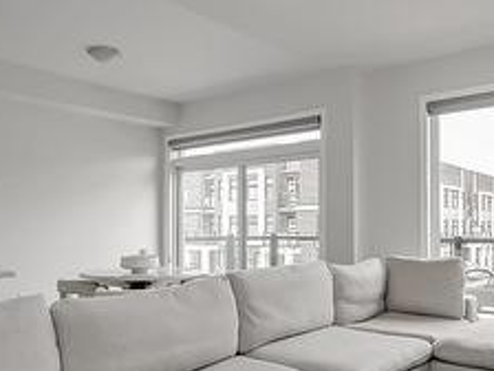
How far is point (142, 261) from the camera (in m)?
4.199
